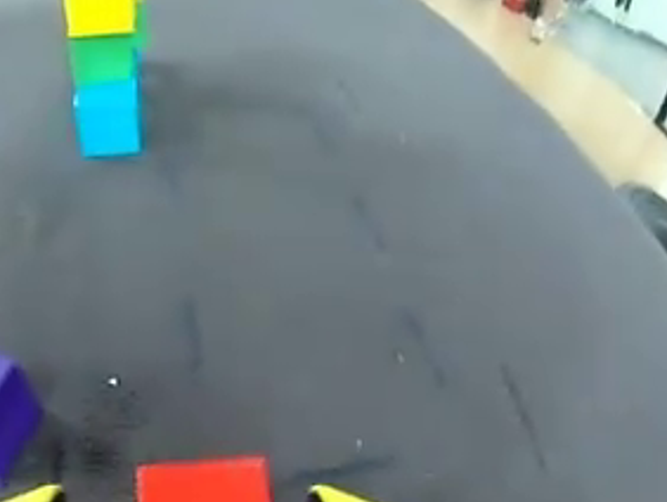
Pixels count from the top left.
- How far away from the viewer does the point at 171,197 sit (millimeters)?
- Maybe 212 mm.
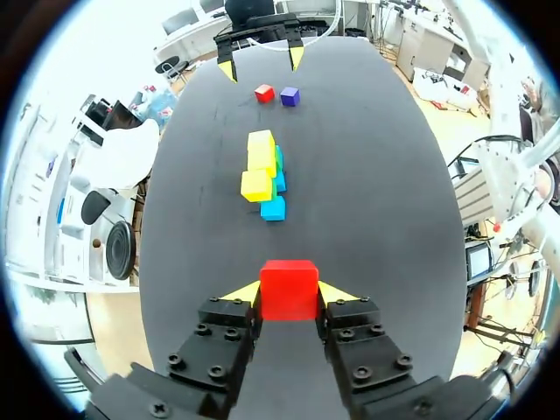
- How far away from the viewer does the point at 340,255 sit (millimeters)?
- Maybe 264 mm.
